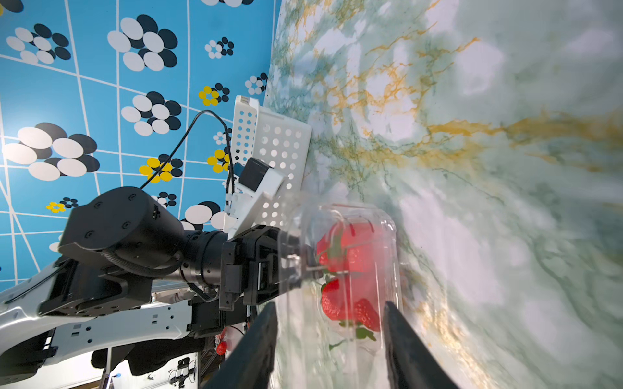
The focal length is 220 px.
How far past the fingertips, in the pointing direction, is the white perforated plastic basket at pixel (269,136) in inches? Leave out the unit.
8.8
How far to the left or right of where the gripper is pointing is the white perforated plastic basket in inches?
left 2.9
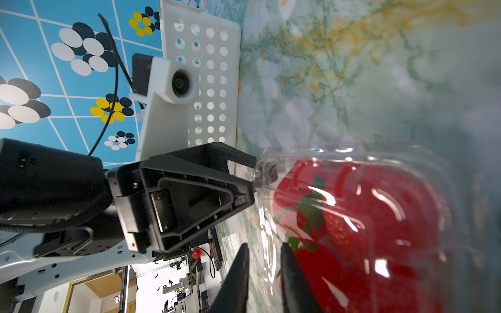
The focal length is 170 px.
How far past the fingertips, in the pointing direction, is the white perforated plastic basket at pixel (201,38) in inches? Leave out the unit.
6.3
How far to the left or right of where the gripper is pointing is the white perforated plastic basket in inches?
left 2.6
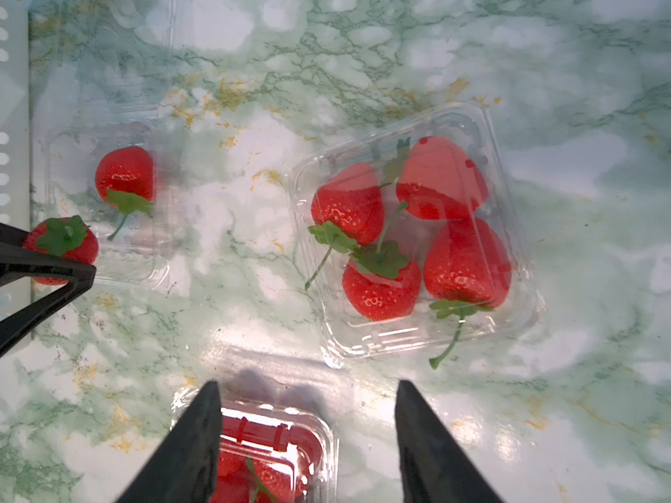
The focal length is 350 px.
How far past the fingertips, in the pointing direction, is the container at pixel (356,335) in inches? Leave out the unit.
3.6
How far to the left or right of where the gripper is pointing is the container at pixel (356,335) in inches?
right 1.3
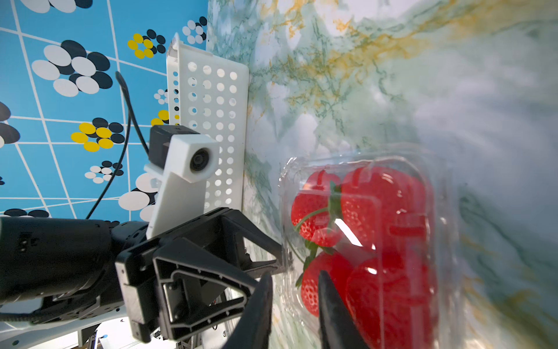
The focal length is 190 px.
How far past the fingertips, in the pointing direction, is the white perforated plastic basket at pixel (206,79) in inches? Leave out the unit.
7.3
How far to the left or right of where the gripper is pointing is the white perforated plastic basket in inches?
left 3.9
